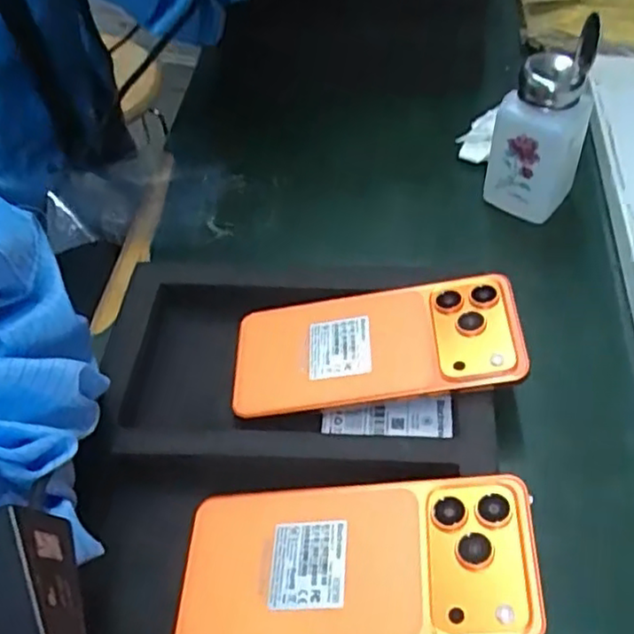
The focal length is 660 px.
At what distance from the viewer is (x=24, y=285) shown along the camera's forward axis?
0.964 feet

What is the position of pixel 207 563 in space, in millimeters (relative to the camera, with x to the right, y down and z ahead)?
(-52, 117, 312)

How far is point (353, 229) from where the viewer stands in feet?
1.74

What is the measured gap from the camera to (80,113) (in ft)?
2.39

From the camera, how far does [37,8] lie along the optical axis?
2.058ft

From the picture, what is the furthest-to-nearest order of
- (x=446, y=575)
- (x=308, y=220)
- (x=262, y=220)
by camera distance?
(x=308, y=220)
(x=262, y=220)
(x=446, y=575)

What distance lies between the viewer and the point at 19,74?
2.094 feet

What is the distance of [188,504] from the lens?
1.100 feet

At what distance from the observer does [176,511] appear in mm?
336

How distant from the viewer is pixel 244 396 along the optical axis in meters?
0.37

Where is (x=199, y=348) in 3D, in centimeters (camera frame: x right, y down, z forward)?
(-6.9, 2.0, 39.9)

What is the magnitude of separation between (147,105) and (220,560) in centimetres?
92.3

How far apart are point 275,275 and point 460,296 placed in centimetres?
11.9

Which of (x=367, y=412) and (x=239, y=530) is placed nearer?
(x=239, y=530)

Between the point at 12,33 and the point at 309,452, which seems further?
the point at 12,33

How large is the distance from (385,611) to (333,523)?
47 millimetres

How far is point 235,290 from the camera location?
410mm

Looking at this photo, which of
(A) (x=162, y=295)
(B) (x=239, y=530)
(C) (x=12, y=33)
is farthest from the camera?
(C) (x=12, y=33)

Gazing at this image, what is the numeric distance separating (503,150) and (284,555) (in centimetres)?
30.4

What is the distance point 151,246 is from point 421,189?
8.44 inches

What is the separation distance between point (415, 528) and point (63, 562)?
148 millimetres

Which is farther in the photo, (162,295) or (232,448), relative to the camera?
(162,295)

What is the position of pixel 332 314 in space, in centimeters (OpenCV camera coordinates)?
(1.0, -0.1, 39.2)
